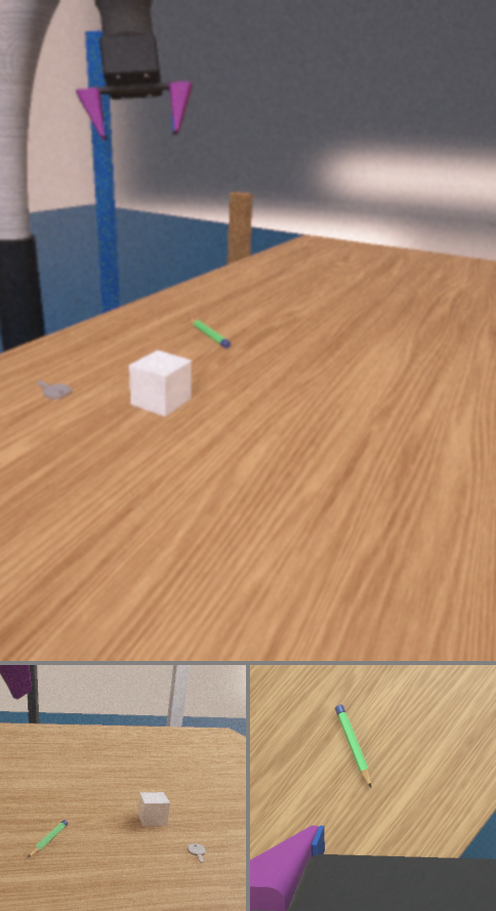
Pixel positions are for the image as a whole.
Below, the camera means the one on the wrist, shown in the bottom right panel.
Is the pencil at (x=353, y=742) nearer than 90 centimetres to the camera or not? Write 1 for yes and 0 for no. 1
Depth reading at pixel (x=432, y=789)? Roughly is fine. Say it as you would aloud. Forty-one centimetres.
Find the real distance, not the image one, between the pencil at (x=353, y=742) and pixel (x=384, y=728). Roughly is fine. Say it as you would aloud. Four centimetres.
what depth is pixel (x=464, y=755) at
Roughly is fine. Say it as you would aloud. Forty-one centimetres.
